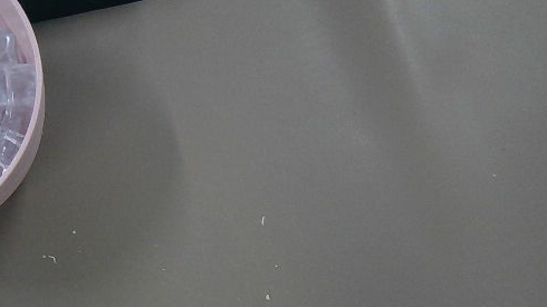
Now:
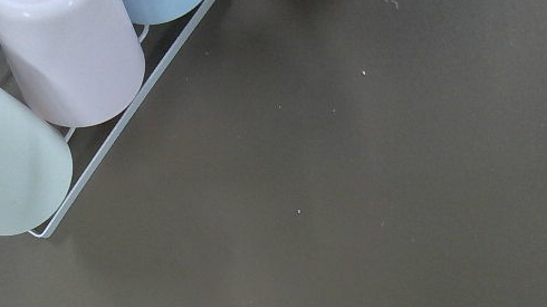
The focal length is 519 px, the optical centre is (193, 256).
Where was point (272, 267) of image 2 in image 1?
out of view
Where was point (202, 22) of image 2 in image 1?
out of view
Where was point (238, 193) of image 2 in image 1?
out of view
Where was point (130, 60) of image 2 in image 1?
out of view
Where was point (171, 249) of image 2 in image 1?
out of view
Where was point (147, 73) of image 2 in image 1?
out of view
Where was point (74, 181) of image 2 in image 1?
out of view
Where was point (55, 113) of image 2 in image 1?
out of view
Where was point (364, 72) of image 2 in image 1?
out of view
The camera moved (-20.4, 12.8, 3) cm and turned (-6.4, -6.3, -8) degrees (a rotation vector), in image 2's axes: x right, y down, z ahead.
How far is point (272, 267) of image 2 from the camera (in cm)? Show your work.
Match in image 1: out of view, so can't triangulate
Depth ≈ 37.4 cm
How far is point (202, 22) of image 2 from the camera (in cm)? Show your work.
Match in image 1: out of view, so can't triangulate
Depth ≈ 38.1 cm
